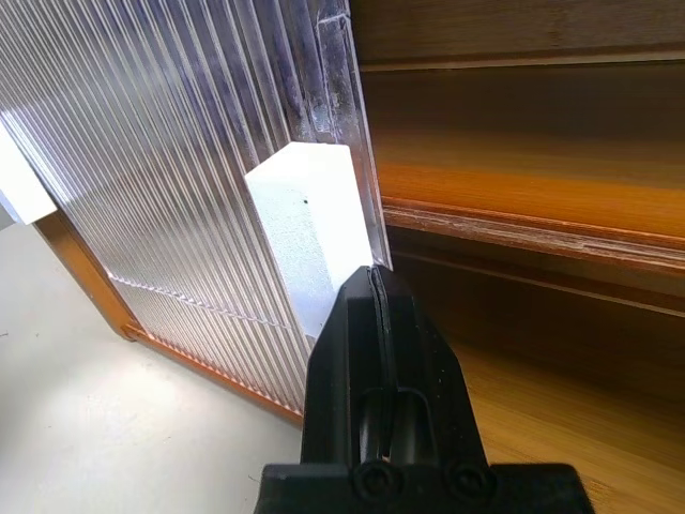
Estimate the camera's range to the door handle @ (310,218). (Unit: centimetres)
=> 9.4 centimetres
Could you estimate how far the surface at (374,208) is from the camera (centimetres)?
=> 10.7 centimetres
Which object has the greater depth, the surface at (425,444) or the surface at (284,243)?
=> The surface at (284,243)
